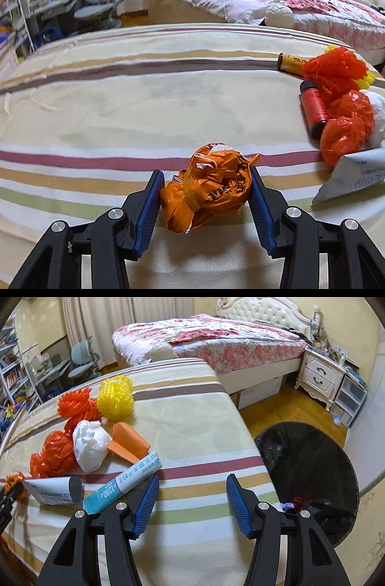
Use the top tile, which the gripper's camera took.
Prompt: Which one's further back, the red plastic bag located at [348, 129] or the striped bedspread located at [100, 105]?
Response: Farther: the striped bedspread

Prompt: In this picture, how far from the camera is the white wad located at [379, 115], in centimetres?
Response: About 14.0 centimetres from the camera.

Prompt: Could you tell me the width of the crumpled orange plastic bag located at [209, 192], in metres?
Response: 0.037 metres

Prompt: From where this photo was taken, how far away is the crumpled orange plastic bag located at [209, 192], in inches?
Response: 3.7 inches, roughly.

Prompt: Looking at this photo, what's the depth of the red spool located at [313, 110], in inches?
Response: 6.6 inches or so.

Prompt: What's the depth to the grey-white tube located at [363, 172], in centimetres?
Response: Around 10.8 centimetres.

